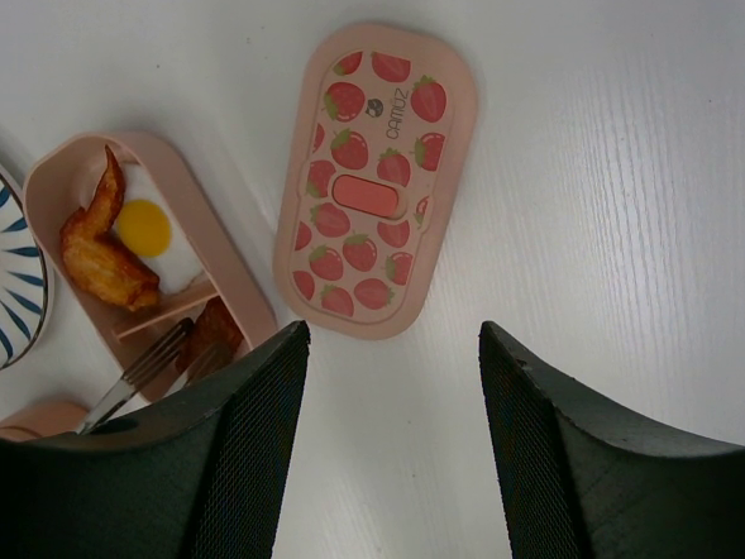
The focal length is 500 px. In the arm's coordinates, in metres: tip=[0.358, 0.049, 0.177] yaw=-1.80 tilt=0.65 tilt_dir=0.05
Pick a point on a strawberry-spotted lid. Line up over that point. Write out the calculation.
Strawberry-spotted lid: pixel (390, 103)
Spot straight below the gripper: (446, 231)
Gap right in the image ≈ -0.034 m
Gap up in the image ≈ 0.073 m
Image right, in the arm's axes = (cos(yaw), sin(yaw)) = (cos(-1.80), sin(-1.80)) = (-0.227, -0.974)
Image up, in the arm's axes = (-sin(yaw), cos(yaw)) = (0.974, -0.227)
Move = gap right × image right + gap up × image up = -0.034 × (-0.227, -0.974) + 0.073 × (0.974, -0.227) = (0.079, 0.017) m
Target = tip + move = (0.358, 0.049) + (0.079, 0.017) = (0.437, 0.066) m
Length of the move = √(0.079² + 0.017²) = 0.081 m
Lined up to begin with (within 0.02 m)? 0.081 ≥ 0.02, so no
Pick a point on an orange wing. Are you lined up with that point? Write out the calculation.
Orange wing: pixel (100, 264)
Spot straight below the gripper: (446, 231)
Gap right in the image ≈ -0.224 m
Gap up in the image ≈ -0.029 m
Image right, in the arm's axes = (cos(yaw), sin(yaw)) = (cos(-1.80), sin(-1.80)) = (-0.227, -0.974)
Image up, in the arm's axes = (-sin(yaw), cos(yaw)) = (0.974, -0.227)
Move = gap right × image right + gap up × image up = -0.224 × (-0.227, -0.974) + (-0.029) × (0.974, -0.227) = (0.023, 0.225) m
Target = tip + move = (0.358, 0.049) + (0.023, 0.225) = (0.381, 0.274) m
Length of the move = √(0.023² + 0.225²) = 0.226 m
Lined up (within 0.02 m)? 0.226 ≥ 0.02, so no
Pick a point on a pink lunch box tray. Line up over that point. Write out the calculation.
Pink lunch box tray: pixel (61, 185)
Spot straight below the gripper: (446, 231)
Gap right in the image ≈ -0.252 m
Gap up in the image ≈ 0.022 m
Image right, in the arm's axes = (cos(yaw), sin(yaw)) = (cos(-1.80), sin(-1.80)) = (-0.227, -0.974)
Image up, in the arm's axes = (-sin(yaw), cos(yaw)) = (0.974, -0.227)
Move = gap right × image right + gap up × image up = -0.252 × (-0.227, -0.974) + 0.022 × (0.974, -0.227) = (0.079, 0.240) m
Target = tip + move = (0.358, 0.049) + (0.079, 0.240) = (0.437, 0.289) m
Length of the move = √(0.079² + 0.240²) = 0.253 m
Lined up to begin with (within 0.02 m)? 0.253 ≥ 0.02, so no
